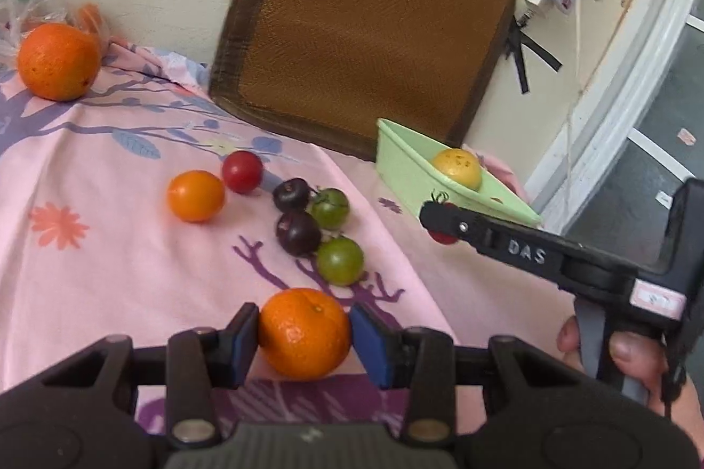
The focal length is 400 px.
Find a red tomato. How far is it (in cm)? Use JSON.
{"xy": [242, 170], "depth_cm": 25.5}
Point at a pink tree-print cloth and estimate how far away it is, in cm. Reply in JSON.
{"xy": [34, 251], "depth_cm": 14.8}
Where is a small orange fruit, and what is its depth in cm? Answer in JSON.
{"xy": [197, 195], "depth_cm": 20.5}
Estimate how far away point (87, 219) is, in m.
0.181
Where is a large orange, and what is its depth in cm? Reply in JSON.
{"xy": [57, 61], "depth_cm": 23.5}
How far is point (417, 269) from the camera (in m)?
0.286
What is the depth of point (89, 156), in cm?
22.1
